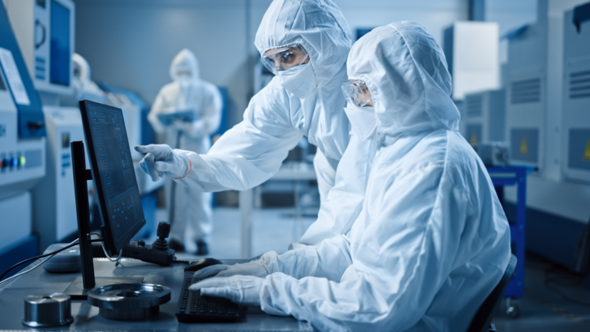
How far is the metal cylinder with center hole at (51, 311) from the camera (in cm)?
74.1
